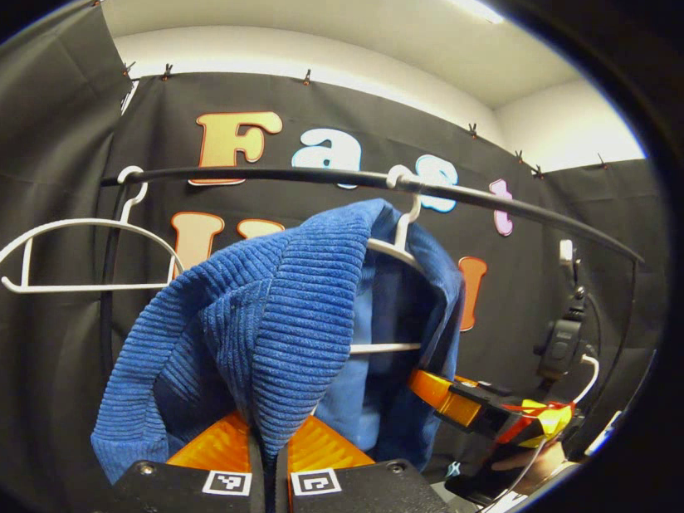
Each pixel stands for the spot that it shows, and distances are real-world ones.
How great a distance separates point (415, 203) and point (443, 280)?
9.1 cm

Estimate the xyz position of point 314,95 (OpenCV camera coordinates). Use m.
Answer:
(-0.052, -0.665, 0.799)

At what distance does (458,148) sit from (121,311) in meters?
1.42

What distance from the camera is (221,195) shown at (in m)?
0.66

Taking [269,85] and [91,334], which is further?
[269,85]

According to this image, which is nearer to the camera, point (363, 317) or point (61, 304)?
point (363, 317)

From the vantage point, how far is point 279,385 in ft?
0.31

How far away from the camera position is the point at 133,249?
61.3 cm

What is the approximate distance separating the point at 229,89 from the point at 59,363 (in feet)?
3.83

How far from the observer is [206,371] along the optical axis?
12.0cm

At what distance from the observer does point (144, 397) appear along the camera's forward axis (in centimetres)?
9.8

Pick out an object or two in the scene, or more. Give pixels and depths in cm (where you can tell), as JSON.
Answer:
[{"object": "black rail", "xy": [256, 173], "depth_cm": 25.6}, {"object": "empty white hanger", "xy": [75, 253]}, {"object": "blue corduroy jacket", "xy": [273, 320], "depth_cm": 10.7}]

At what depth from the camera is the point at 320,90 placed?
810 mm

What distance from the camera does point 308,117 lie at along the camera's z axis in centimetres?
77.6

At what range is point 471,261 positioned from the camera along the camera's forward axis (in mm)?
931

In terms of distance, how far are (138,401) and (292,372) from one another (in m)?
0.10

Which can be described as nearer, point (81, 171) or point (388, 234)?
point (388, 234)

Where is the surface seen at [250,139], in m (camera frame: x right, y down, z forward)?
(-0.255, -0.413, 0.708)
